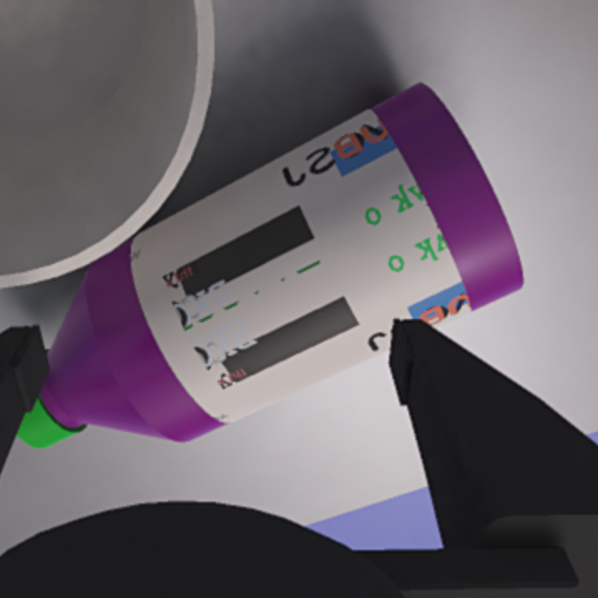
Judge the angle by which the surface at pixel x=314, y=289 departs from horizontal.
20°

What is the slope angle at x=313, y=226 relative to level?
47°

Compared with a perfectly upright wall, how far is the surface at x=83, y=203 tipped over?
9°

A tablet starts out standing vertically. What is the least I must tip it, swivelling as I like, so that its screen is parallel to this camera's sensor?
56°

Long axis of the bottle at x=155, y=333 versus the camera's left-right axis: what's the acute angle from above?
26°

